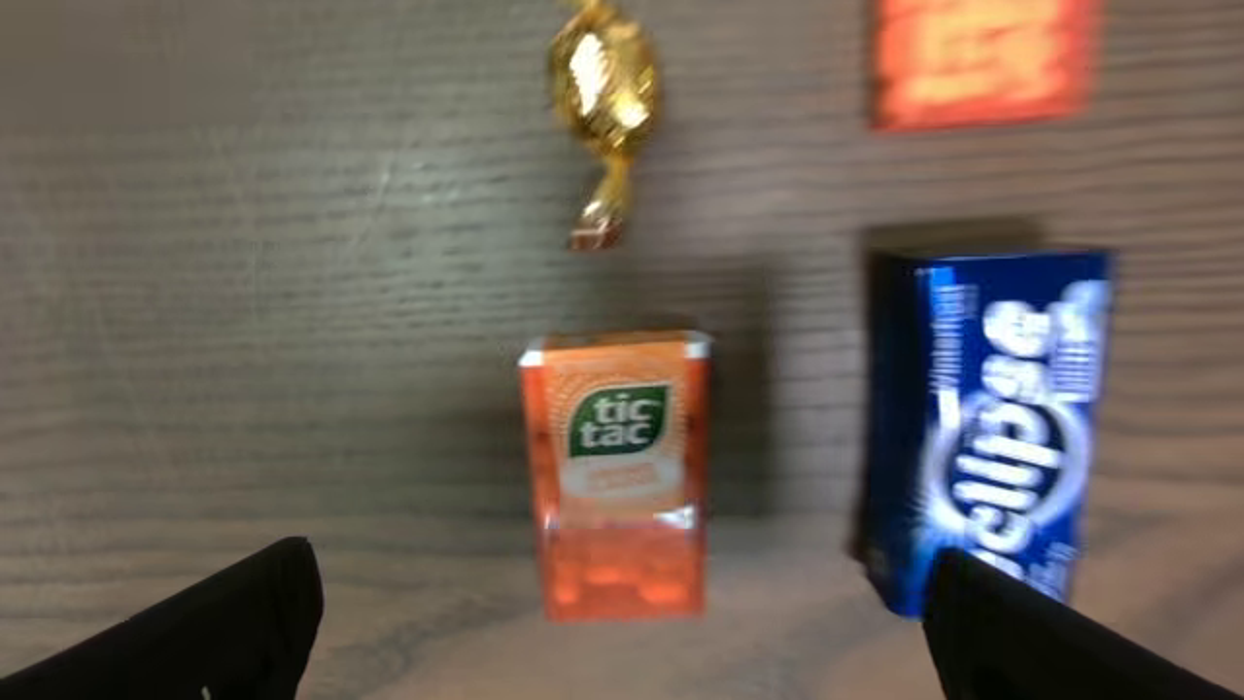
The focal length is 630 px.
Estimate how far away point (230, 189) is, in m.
0.13
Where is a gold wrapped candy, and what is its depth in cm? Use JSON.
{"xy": [597, 107], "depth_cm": 11.4}
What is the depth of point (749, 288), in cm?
13.6
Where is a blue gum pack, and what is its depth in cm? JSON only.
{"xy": [992, 452], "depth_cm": 12.5}
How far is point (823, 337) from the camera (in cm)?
14.0
